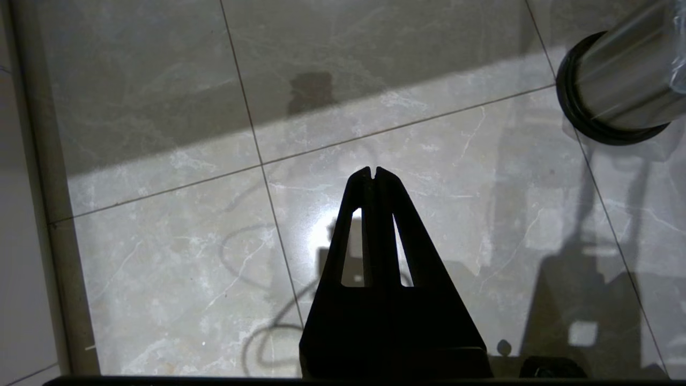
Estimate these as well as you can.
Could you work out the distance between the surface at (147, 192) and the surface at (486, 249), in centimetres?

Approximately 65cm.

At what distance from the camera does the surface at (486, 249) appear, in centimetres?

Approximately 65cm.

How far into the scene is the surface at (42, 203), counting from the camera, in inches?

Approximately 26in.

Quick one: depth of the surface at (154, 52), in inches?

Approximately 28in.

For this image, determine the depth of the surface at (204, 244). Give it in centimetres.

Approximately 65cm.

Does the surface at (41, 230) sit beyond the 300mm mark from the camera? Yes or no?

Yes.

